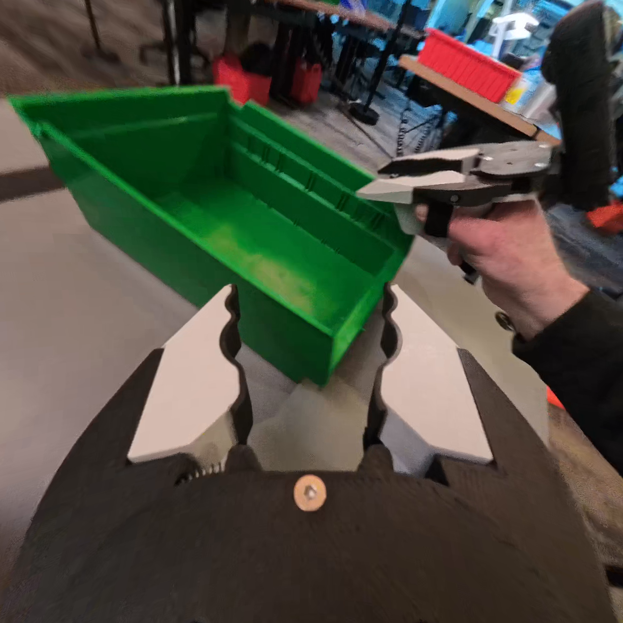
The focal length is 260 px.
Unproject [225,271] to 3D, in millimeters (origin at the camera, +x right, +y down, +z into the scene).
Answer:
(-54, -25, 163)

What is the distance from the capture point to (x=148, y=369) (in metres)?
0.081

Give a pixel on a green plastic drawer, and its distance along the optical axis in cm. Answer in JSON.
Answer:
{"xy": [236, 215], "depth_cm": 33.6}

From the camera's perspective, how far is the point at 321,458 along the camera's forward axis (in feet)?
0.663

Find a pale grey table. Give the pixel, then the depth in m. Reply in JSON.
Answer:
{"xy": [67, 303], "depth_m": 0.214}

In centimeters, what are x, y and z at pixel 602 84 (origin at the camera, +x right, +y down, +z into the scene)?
(17.7, -13.8, 15.9)

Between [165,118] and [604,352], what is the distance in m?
0.457

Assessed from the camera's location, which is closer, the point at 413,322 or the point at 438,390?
the point at 438,390

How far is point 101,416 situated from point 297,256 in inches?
10.97

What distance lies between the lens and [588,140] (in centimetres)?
17.7

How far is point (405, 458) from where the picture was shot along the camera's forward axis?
67 mm

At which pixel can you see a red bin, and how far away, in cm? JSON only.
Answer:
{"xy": [468, 64], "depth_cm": 107.0}

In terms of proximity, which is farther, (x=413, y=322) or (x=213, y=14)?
(x=213, y=14)

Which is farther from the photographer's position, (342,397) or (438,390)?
(342,397)

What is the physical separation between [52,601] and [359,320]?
0.202m

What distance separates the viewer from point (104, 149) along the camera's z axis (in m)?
0.239

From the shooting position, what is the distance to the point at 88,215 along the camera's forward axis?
0.241 meters

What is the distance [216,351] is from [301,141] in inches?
11.77

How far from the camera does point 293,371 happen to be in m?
0.215

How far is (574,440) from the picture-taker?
1188 mm
